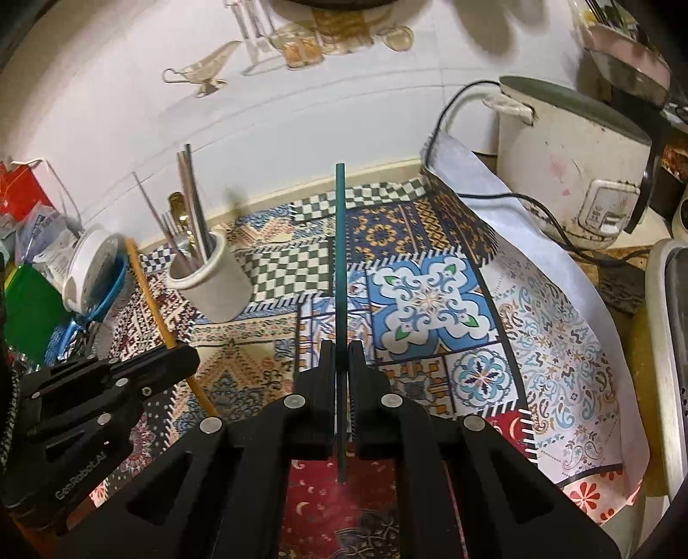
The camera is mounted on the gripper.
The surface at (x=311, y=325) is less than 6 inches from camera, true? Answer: No.
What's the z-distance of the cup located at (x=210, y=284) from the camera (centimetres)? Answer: ~28.2 centimetres.
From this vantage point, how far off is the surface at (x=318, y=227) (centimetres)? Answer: ~41.2 centimetres.
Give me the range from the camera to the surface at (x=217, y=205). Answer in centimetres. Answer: ~44.9 centimetres.
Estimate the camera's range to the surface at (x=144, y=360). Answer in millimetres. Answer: ~111 millimetres.
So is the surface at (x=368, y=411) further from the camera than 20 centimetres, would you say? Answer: No.
